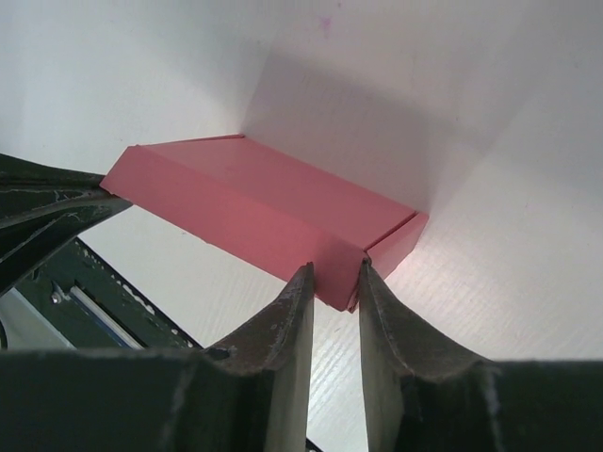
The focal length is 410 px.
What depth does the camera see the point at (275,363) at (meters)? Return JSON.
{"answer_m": 0.064}
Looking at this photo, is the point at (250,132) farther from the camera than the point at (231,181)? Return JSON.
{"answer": true}
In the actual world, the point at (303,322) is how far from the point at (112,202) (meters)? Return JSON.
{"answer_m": 0.135}
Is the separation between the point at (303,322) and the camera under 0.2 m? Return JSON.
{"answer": true}
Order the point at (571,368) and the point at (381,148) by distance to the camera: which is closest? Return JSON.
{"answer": "point at (571,368)"}
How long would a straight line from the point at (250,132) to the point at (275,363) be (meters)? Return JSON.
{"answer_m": 0.211}
